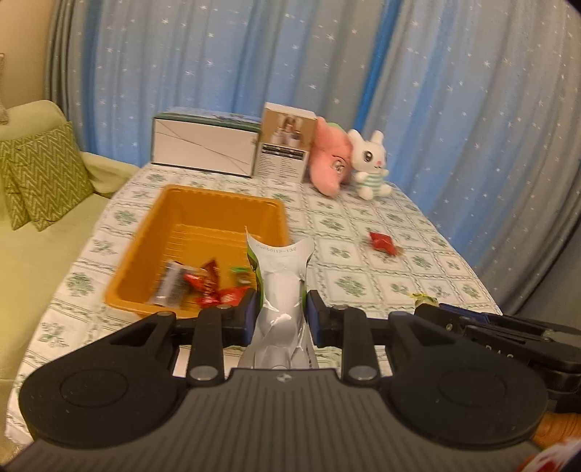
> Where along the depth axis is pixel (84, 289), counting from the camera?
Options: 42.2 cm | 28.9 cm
28.9 cm
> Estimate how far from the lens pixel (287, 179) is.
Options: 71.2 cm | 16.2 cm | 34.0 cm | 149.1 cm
71.2 cm
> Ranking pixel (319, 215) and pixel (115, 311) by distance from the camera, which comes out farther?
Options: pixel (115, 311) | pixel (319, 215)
pixel (319, 215)
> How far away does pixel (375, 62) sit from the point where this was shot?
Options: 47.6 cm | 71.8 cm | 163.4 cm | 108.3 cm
71.8 cm
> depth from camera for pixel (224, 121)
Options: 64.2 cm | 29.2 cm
64.2 cm
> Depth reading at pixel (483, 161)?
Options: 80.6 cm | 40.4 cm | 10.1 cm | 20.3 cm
80.6 cm
